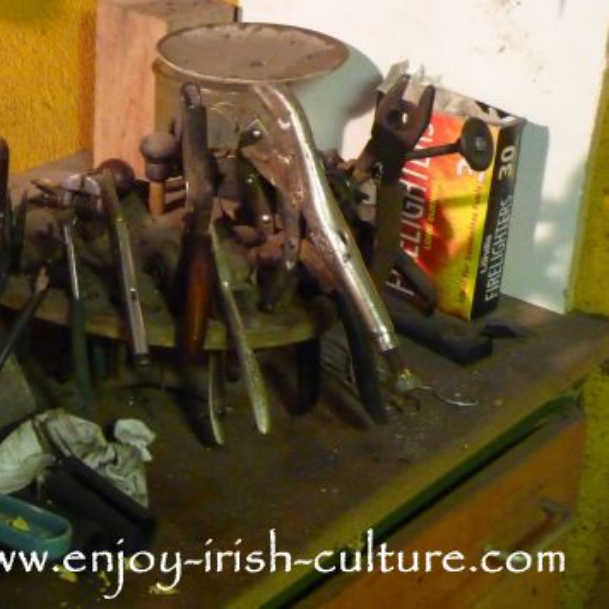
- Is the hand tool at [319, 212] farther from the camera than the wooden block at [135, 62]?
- no
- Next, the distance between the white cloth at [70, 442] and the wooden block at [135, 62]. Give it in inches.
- 16.5 in
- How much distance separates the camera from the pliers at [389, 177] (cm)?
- 122.8 cm
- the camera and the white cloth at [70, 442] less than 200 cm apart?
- yes
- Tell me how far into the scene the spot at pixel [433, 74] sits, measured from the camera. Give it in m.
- 1.413 m
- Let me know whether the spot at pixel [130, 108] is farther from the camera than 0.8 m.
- yes
